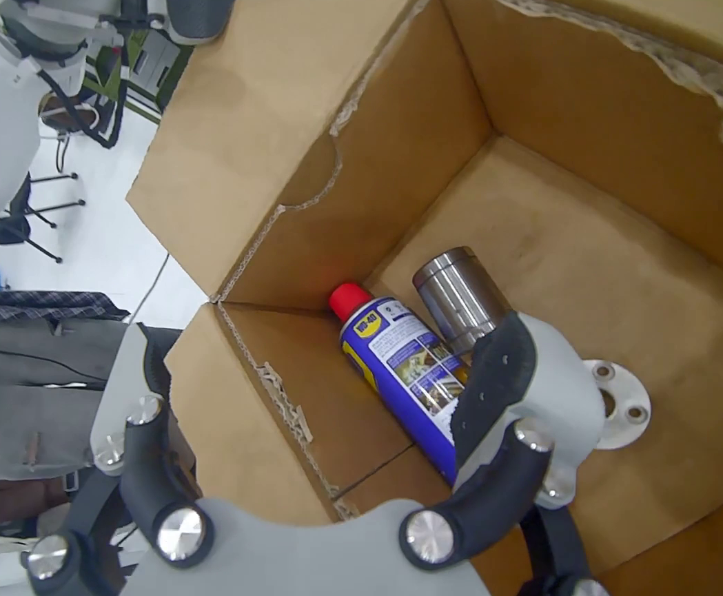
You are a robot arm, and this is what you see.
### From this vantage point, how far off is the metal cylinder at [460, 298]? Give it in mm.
241mm

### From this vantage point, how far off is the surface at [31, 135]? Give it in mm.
248mm

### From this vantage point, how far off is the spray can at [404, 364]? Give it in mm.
242mm

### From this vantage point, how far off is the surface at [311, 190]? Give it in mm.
209mm

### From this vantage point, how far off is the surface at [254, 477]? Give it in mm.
180mm

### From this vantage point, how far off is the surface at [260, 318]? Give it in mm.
243mm

